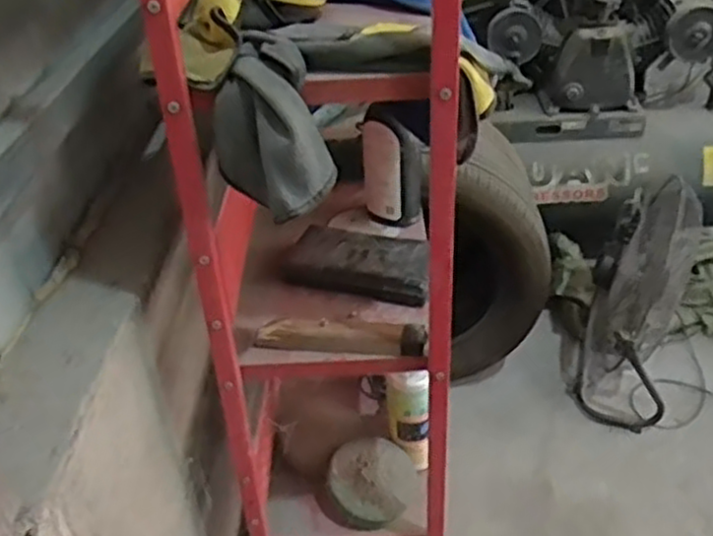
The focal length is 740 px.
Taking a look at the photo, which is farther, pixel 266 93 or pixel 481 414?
pixel 481 414

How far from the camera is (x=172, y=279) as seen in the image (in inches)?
40.70

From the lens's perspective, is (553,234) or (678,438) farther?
(553,234)

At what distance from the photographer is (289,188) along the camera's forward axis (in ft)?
2.486

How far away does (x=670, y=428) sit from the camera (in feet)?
6.100

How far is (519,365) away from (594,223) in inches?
20.21

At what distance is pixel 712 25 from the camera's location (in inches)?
76.00

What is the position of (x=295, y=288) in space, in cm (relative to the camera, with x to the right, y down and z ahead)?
(-9.0, 3.0, 110.3)

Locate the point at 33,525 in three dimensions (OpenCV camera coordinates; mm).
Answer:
(-295, 235, 676)

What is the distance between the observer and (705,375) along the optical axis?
198.1 centimetres

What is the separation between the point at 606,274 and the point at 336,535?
106.7 centimetres

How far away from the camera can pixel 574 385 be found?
1979 millimetres

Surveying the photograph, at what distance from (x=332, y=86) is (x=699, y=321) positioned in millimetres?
1718

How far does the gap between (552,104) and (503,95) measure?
0.144 metres

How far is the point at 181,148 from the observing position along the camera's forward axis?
770mm

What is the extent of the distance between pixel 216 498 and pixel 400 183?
23.60 inches

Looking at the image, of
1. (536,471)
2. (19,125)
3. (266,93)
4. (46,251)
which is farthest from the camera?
(536,471)

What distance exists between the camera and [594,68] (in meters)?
2.053

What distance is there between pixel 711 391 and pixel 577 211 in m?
0.612

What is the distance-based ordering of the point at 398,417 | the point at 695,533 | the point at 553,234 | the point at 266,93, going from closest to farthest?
the point at 266,93, the point at 398,417, the point at 695,533, the point at 553,234

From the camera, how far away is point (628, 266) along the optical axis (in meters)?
1.845

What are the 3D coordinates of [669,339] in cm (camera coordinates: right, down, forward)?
(88.9, 20.3, 210.1)

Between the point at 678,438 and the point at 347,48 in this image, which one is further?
the point at 678,438
